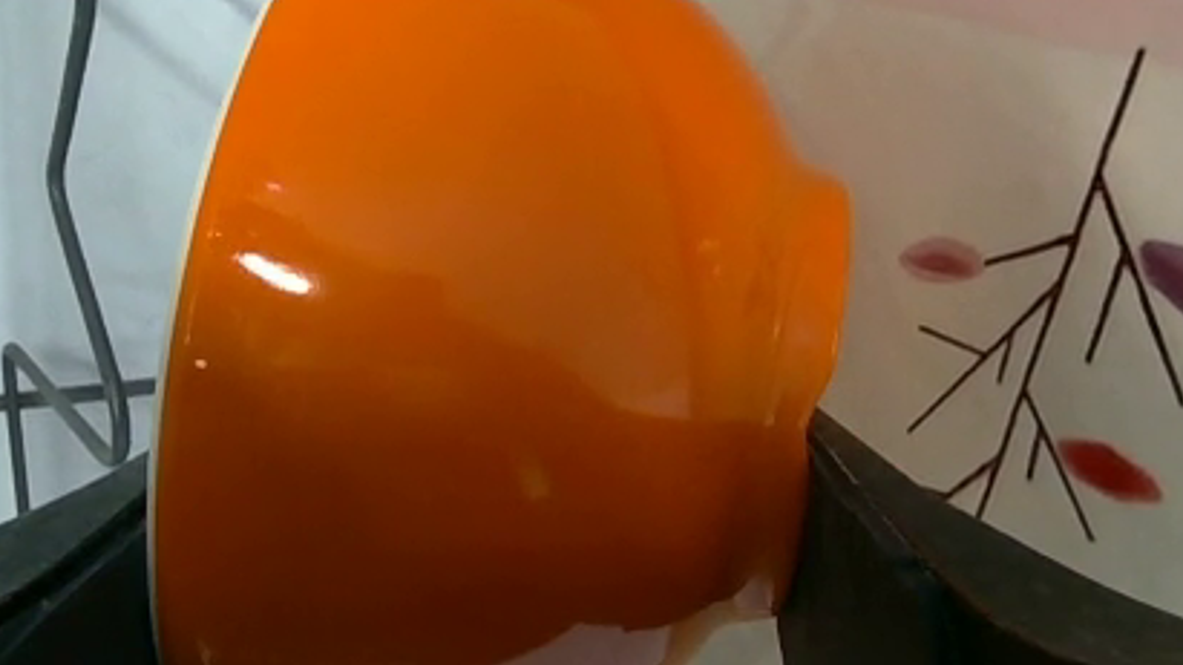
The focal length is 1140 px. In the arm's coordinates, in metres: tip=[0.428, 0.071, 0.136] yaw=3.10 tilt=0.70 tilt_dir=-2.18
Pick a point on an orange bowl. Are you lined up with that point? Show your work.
Orange bowl: at (510, 306)
Going straight down, the gripper lands at: (520, 413)
Offset right in the picture ≈ -0.016 m
Offset up in the picture ≈ 0.030 m
Picture right, in the arm's axes = (cos(yaw), sin(yaw)) = (cos(3.10), sin(3.10)) = (-0.999, 0.042)
Picture up, in the arm's axes = (-sin(yaw), cos(yaw)) = (-0.042, -0.999)
Move = offset right × picture right + offset up × picture up = -0.016 × (-0.999, 0.042) + 0.030 × (-0.042, -0.999) = (0.015, -0.031) m
Goal = tip + move = (0.428, 0.071) + (0.015, -0.031) = (0.443, 0.040) m
Distance to move = √(0.015² + (-0.031)²) = 0.034 m
Lined up (within 0.02 m)? 0.034 ≥ 0.02, so no
